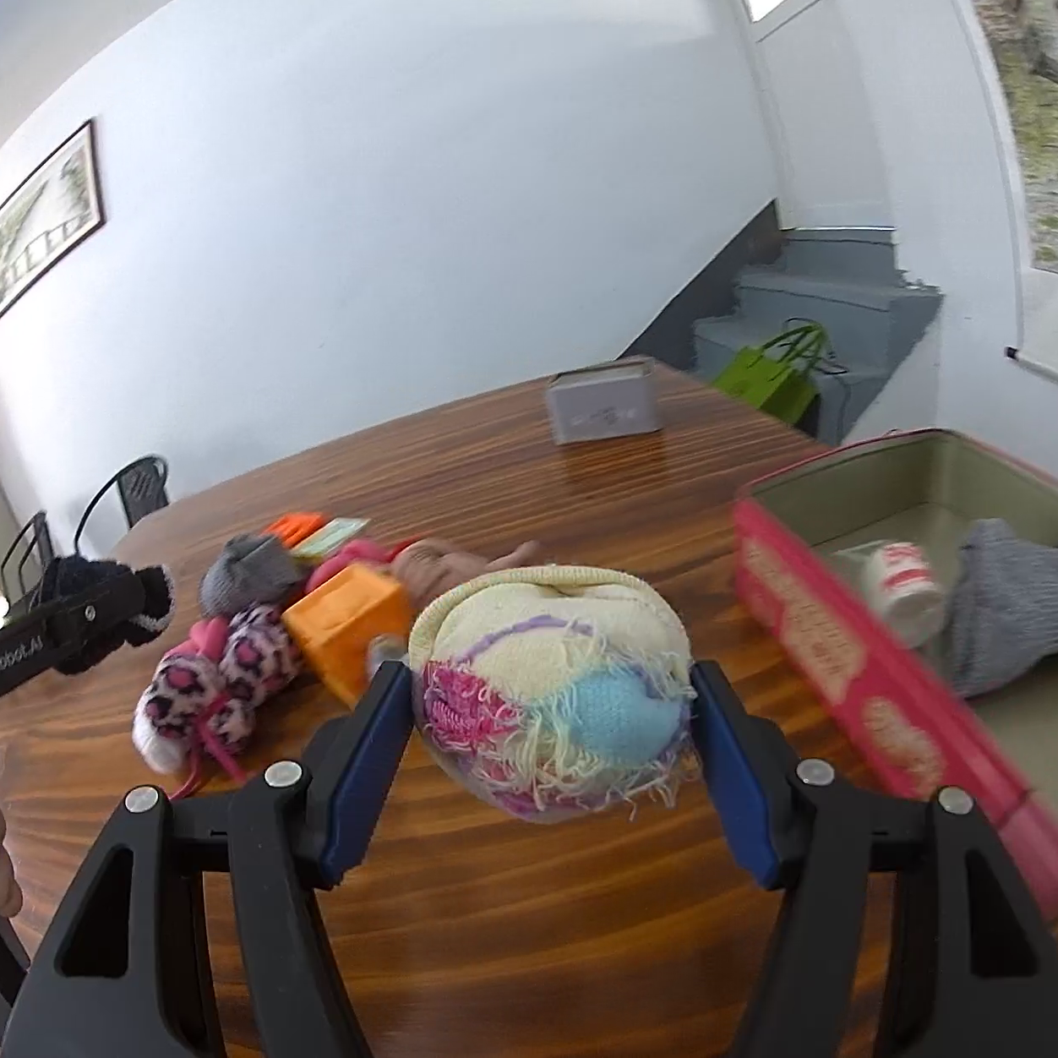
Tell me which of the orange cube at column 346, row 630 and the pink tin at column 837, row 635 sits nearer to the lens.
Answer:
The pink tin, by the look of it.
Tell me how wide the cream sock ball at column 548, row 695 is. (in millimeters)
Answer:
Approximately 59 millimeters.
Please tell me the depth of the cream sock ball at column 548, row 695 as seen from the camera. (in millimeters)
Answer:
The depth is 93 millimeters.
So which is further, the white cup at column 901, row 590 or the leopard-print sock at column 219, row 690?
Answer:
I think the leopard-print sock.
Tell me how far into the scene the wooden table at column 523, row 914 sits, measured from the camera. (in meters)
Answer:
Roughly 0.148 meters.
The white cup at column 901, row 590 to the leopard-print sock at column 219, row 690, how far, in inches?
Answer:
It's about 13.6 inches.
